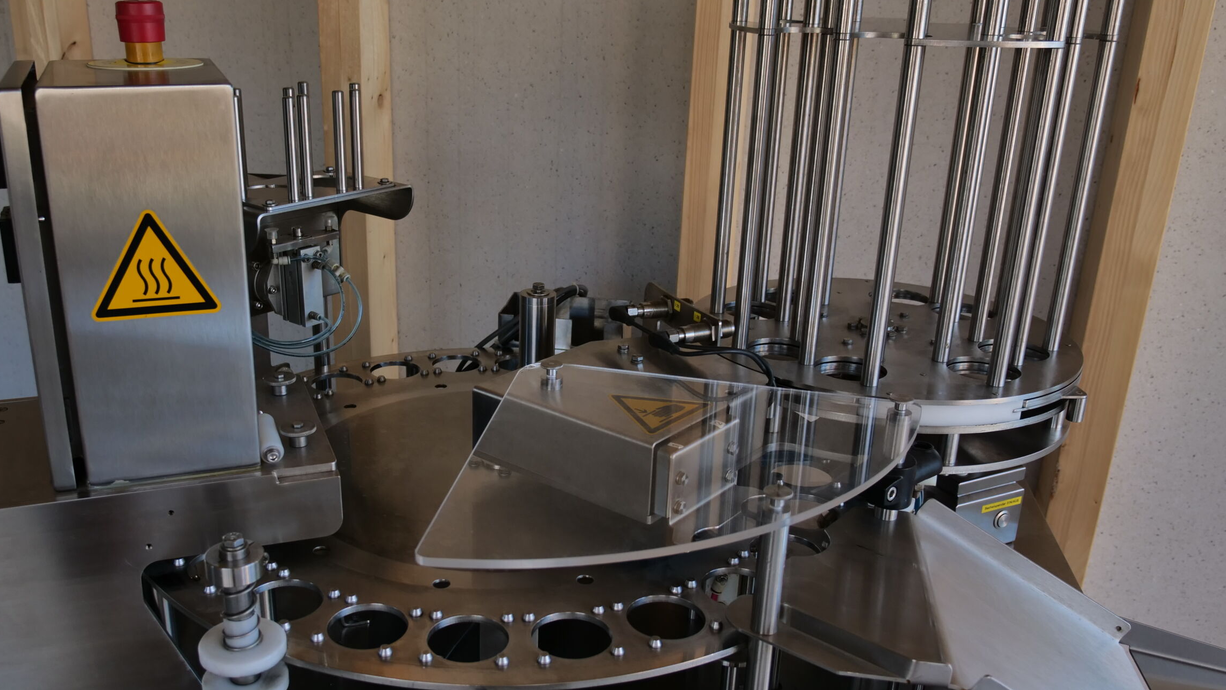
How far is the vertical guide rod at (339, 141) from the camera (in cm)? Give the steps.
Opposite edges: (337, 90), (341, 192)
Actual size: about 10.2 cm
Apparent size = sqrt((341 - 337)^2 + (192 - 90)^2) = 102 px
Focal length: about 1110 px
Distance from the camera = focal length * actual size / apparent size = 1110 * 10.2 / 102 = 111.0 cm
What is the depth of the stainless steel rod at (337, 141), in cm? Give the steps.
Opposite edges: (337, 90), (341, 193)
Actual size: about 10.2 cm
Apparent size = sqrt((341 - 337)^2 + (193 - 90)^2) = 103 px
Distance from the camera = focal length * actual size / apparent size = 1110 * 10.2 / 103 = 109.9 cm
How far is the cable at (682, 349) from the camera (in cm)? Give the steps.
Opposite edges: (609, 316), (774, 377)
Actual size: about 17.1 cm
Apparent size = sqrt((774 - 609)^2 + (377 - 316)^2) = 176 px
Distance from the camera = focal length * actual size / apparent size = 1110 * 17.1 / 176 = 107.8 cm
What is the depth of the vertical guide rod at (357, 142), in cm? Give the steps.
Opposite edges: (354, 82), (358, 189)
Actual size: about 10.8 cm
Apparent size = sqrt((358 - 354)^2 + (189 - 82)^2) = 107 px
Distance from the camera = focal length * actual size / apparent size = 1110 * 10.8 / 107 = 112.0 cm
